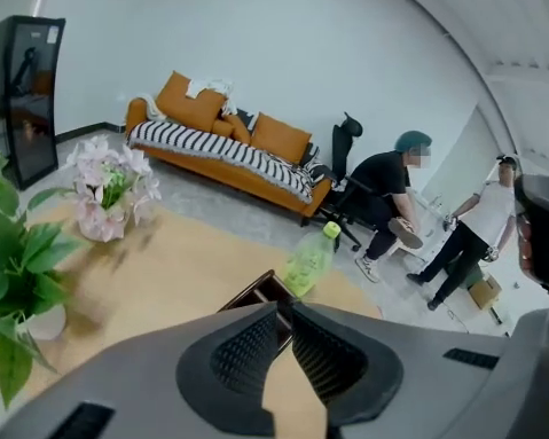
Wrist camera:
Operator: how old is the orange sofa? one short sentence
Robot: I can't tell the sofa's age from a photo.
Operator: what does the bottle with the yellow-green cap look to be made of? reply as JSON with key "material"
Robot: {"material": "plastic"}
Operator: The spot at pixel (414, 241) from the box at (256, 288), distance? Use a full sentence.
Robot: Measured point to point, the spot at pixel (414, 241) and the box at (256, 288) are 125 cm apart.
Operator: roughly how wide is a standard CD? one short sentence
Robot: A standard CD is about 12 cm across.
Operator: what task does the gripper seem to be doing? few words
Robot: reaching for items on the table
